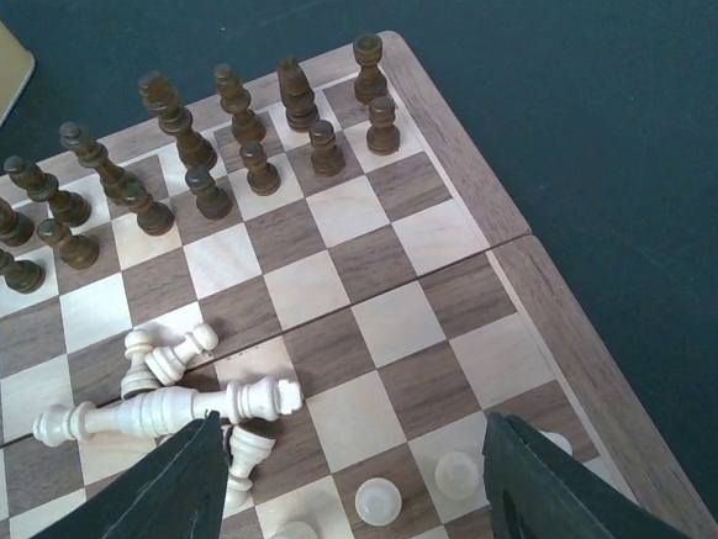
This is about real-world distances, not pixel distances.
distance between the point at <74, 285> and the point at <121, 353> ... 4.4 cm
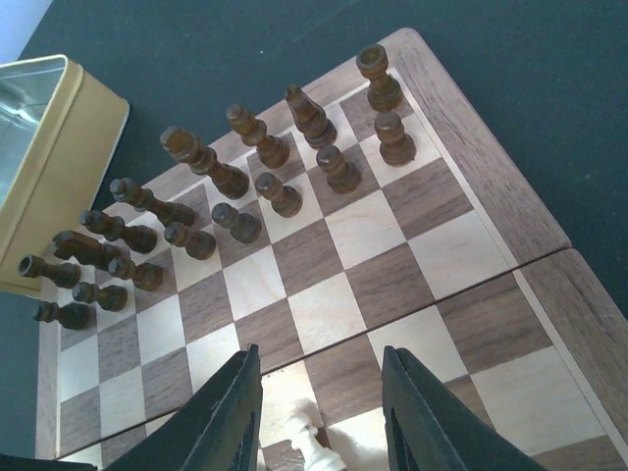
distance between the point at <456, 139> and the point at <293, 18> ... 18.1 cm
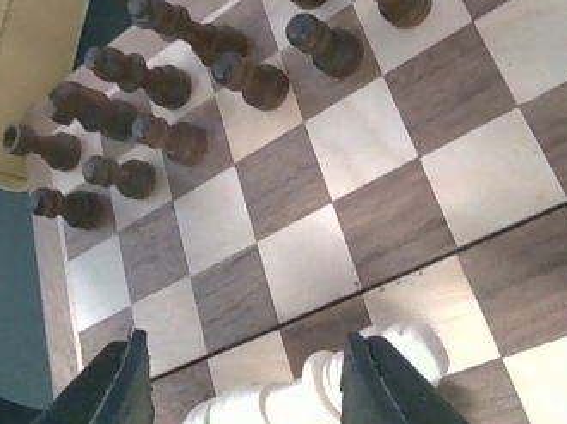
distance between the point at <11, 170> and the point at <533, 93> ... 24.4 cm
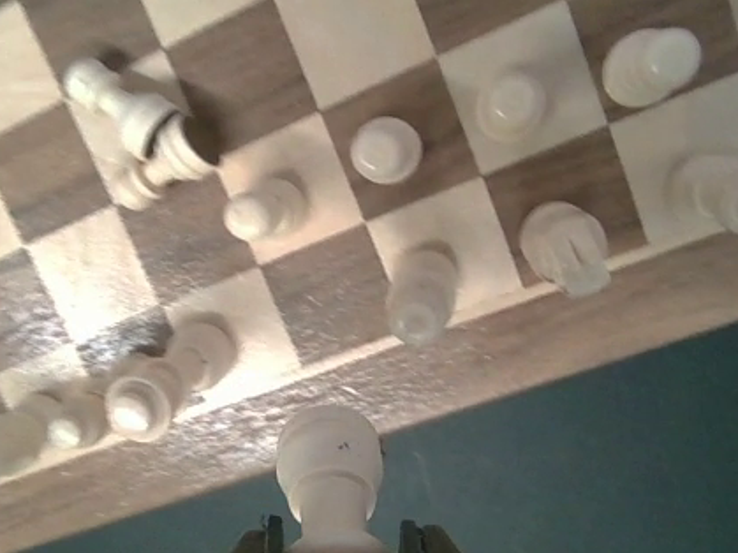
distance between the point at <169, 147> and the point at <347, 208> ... 4.6 cm
